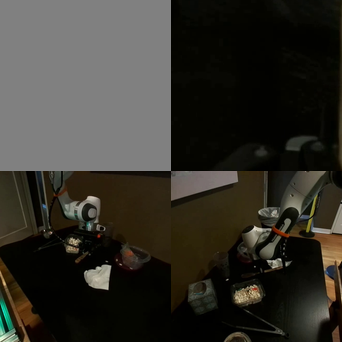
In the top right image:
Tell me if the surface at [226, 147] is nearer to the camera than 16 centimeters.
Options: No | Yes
No
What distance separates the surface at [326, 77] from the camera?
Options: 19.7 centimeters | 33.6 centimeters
19.7 centimeters
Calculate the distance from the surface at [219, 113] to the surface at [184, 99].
2.0 centimeters
